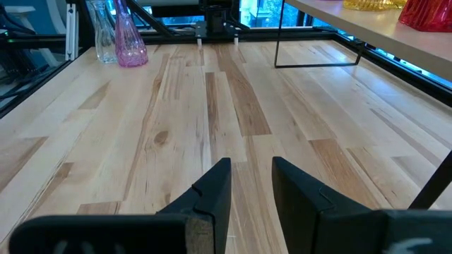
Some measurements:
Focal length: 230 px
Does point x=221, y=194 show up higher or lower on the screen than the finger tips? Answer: lower
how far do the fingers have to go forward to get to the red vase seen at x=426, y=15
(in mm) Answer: 140
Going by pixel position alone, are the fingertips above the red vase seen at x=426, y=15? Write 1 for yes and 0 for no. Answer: 0
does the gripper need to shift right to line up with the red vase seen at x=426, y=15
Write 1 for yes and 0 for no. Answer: 1
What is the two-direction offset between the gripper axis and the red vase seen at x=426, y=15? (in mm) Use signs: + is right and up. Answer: [172, 79]
